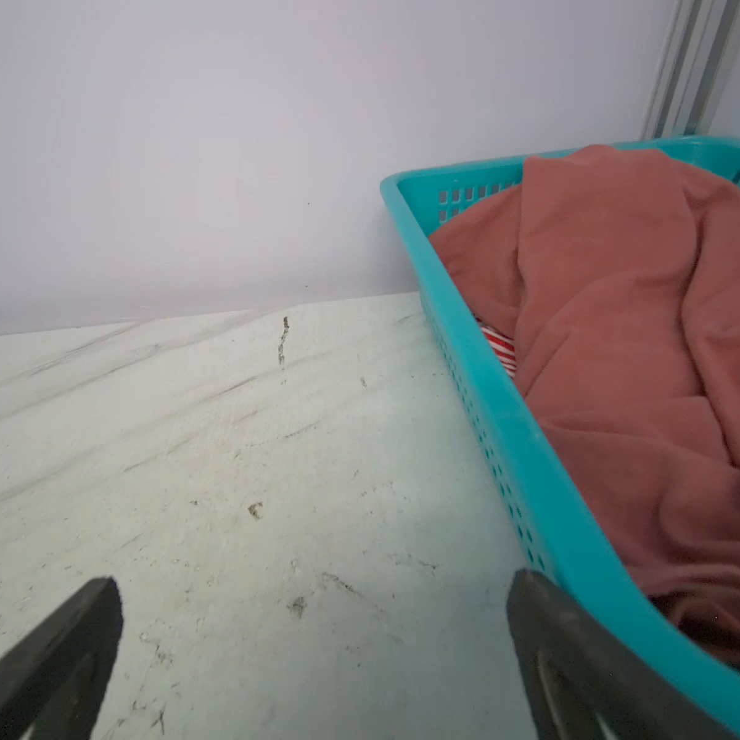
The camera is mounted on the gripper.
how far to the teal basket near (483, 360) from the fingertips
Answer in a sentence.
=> The straight-line distance between the gripper tips and the teal basket near (483, 360) is 0.089 meters.
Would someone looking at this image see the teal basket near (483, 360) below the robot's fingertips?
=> No.
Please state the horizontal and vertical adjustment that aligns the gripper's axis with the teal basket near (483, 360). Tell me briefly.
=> Go 0.059 meters right and 0.025 meters up.
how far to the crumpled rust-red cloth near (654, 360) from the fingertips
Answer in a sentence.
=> Measured at the fingertips, my distance to the crumpled rust-red cloth near (654, 360) is 0.210 meters.
